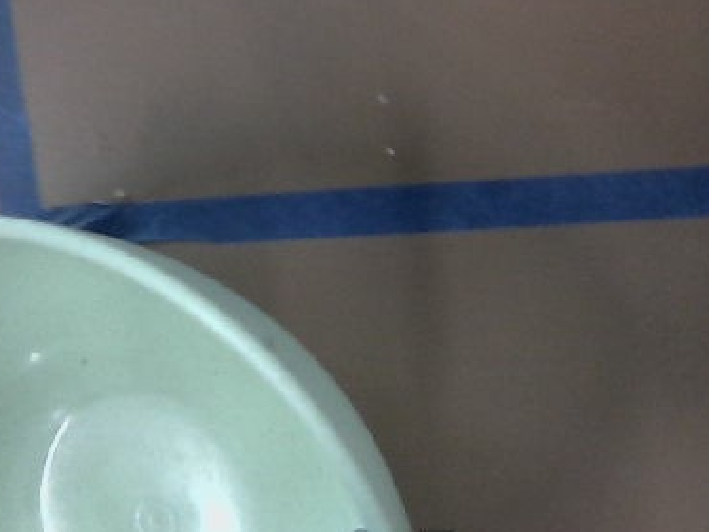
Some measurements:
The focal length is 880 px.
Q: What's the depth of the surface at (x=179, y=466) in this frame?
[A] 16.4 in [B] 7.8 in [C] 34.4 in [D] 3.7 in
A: [B]
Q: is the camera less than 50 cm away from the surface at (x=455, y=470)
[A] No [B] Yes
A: [B]
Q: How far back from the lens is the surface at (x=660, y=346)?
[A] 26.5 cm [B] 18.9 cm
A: [B]
